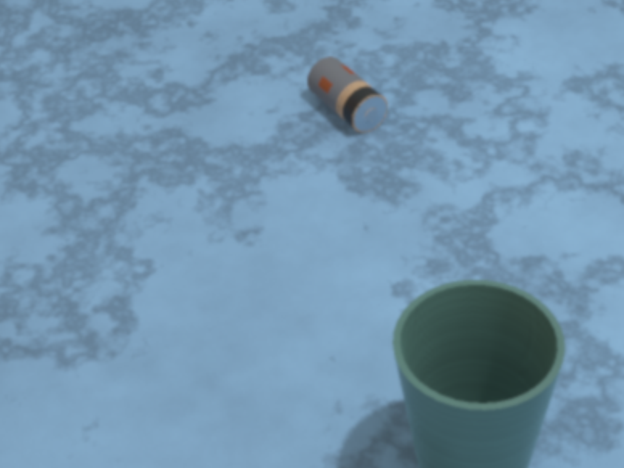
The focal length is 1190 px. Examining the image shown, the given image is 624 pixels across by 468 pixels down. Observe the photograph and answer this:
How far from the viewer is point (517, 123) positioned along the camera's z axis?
2.323ft

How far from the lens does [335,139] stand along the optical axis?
27.83 inches

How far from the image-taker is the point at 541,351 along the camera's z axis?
0.496 metres

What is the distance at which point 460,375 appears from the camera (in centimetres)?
53.0

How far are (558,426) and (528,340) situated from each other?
6.3 centimetres

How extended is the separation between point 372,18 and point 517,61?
4.25 inches

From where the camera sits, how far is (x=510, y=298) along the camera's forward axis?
49.9cm

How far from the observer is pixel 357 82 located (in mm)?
703

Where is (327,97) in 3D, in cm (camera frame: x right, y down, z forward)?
(0.9, -8.2, 71.2)

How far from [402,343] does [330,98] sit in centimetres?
25.7

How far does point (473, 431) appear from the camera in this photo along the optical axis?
46.6 centimetres

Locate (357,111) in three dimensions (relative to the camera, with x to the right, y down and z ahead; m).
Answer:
(0.027, -0.072, 0.694)

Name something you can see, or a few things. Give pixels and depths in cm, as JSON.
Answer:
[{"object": "battery", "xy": [348, 94], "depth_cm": 69.9}, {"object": "cup", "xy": [476, 365], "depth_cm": 52.7}]

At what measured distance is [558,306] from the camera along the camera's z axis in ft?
1.961
